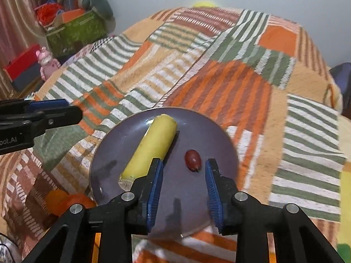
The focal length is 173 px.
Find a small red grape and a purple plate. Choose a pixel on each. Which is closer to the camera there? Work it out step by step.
Small red grape: pixel (193, 159), depth ~ 20.7 cm
Purple plate: pixel (215, 138), depth ~ 23.0 cm
Comparison: 20.7 < 23.0
Closer to the camera: small red grape
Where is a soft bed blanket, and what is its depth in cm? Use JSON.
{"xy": [215, 93], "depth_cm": 30.8}
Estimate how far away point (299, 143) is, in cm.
22.0
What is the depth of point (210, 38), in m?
0.452
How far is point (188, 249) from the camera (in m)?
0.144
